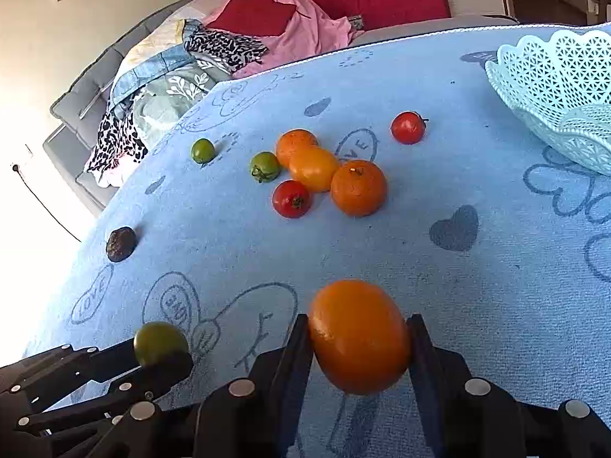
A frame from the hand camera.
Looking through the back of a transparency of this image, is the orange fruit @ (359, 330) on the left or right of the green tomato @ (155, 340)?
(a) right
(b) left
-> (b) left
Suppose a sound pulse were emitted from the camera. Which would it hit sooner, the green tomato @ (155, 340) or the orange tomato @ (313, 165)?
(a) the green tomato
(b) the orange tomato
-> (a) the green tomato
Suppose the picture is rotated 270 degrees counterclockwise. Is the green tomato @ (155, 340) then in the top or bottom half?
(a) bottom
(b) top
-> (b) top
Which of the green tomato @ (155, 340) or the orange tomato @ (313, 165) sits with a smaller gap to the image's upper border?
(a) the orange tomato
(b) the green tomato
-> (a) the orange tomato
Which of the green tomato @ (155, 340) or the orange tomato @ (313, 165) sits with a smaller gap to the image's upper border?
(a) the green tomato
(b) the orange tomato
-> (b) the orange tomato
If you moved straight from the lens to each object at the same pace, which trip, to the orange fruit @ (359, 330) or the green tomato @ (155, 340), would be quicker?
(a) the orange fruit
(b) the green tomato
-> (a) the orange fruit
